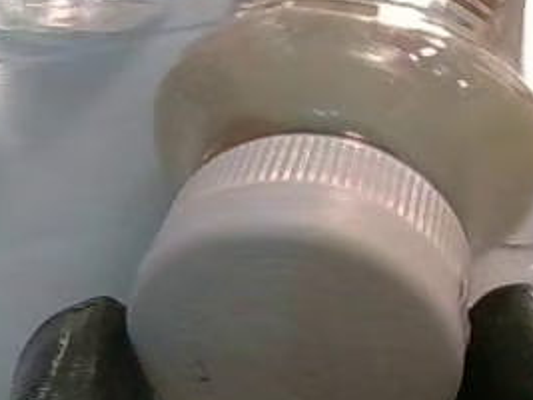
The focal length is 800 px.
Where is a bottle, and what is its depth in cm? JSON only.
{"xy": [356, 129], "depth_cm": 9.9}
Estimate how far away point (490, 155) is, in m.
0.11
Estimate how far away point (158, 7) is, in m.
0.20
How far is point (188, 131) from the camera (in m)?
0.11
